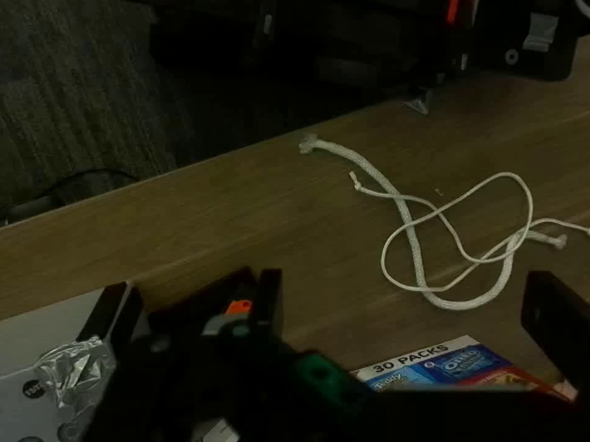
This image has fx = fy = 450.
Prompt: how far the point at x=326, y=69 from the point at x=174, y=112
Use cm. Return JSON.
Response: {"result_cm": 43.0}

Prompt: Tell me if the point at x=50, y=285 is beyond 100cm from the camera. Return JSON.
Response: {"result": false}

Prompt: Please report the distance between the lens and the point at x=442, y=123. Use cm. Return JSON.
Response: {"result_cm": 68.1}

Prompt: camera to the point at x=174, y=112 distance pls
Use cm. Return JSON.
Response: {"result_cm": 124.4}

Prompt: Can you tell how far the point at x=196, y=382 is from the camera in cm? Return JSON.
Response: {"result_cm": 11.1}

